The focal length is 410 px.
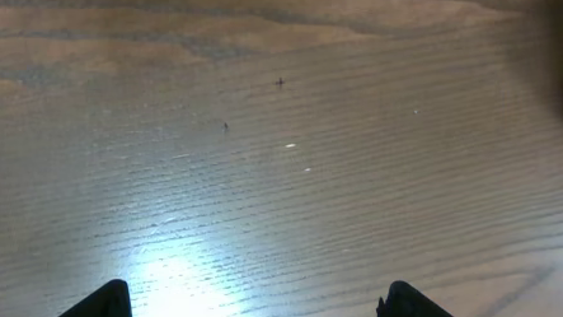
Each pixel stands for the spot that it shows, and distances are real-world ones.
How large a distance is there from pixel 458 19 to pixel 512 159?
0.334ft

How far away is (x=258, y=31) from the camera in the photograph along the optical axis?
21.7cm

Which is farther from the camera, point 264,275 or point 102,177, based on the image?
point 264,275

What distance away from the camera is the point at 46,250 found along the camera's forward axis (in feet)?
0.672

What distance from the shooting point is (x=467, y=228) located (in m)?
0.283

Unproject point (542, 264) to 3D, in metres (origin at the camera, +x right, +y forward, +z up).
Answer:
(0.188, 0.310, -0.076)

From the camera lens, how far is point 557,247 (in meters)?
0.311

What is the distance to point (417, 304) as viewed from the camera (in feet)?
0.263

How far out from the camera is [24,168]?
19.5cm

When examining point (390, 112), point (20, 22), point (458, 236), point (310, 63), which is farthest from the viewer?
point (458, 236)

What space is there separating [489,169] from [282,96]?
5.97 inches

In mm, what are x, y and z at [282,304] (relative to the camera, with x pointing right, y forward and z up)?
(0, 252, -89)

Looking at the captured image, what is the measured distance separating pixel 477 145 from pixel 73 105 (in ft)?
0.792

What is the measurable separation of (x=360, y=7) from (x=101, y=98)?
0.148m

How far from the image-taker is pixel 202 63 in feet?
0.694

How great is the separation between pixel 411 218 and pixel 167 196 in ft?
0.502

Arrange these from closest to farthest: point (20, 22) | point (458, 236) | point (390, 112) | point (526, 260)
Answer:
point (20, 22), point (390, 112), point (458, 236), point (526, 260)

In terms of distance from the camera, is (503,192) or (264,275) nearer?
(264,275)

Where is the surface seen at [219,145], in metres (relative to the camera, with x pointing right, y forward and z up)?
(-0.034, 0.222, 0.007)

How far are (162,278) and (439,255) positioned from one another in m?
0.179

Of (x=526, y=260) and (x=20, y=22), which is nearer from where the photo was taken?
(x=20, y=22)

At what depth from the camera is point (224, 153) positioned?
0.224 meters

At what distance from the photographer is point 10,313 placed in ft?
0.673
